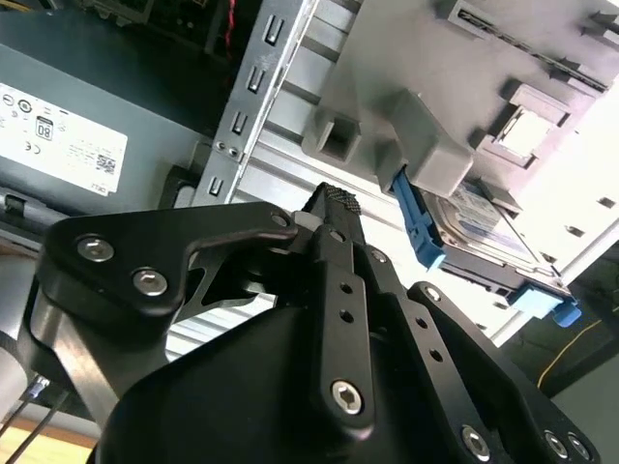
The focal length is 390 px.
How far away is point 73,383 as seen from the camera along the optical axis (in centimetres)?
7.9

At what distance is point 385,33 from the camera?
1.009 ft

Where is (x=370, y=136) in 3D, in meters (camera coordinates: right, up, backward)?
(0.058, 0.086, -0.353)

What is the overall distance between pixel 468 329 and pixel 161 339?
0.080 metres

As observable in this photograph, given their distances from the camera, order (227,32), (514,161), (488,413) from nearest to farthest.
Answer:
(488,413) → (227,32) → (514,161)

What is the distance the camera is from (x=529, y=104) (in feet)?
1.055

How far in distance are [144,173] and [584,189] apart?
0.406 meters

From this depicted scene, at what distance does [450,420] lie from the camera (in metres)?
0.067

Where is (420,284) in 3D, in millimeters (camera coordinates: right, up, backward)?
(35, -17, -119)

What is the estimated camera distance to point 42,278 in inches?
2.77

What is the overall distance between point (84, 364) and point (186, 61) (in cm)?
26.9

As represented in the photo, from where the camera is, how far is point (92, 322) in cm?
6.9

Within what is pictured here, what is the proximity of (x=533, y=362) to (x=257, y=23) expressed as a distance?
198.9 centimetres

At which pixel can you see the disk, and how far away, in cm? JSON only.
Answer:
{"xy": [488, 243], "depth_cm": 26.0}

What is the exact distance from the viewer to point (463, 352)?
10.2 cm

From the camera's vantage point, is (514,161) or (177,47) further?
(514,161)

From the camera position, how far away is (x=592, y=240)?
0.410m

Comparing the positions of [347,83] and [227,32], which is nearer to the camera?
[227,32]
